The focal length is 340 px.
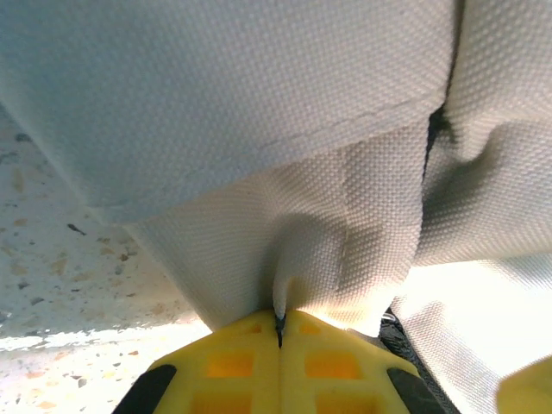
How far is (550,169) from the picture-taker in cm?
6.5

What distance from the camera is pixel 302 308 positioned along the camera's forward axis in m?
0.087

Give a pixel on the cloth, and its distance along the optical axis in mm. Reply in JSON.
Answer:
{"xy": [285, 293], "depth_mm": 83}

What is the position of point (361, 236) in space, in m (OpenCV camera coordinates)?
(0.018, 0.006, 0.072)

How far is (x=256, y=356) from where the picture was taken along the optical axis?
6.8cm

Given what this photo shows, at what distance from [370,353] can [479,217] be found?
38 mm

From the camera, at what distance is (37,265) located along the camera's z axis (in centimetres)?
6.5

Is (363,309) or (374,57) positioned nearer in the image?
(374,57)

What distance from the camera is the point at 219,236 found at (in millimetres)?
68

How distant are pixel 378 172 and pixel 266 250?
3.1cm

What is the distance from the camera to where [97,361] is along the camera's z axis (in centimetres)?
8.5

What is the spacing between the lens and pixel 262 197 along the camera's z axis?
0.069 metres

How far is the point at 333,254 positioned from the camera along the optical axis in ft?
0.251

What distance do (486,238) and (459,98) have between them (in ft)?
0.117

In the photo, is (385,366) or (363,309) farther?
(363,309)

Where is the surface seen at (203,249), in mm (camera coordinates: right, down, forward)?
(-14, 9, 67)

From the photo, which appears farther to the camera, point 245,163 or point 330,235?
point 330,235

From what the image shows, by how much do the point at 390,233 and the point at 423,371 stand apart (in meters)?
0.090
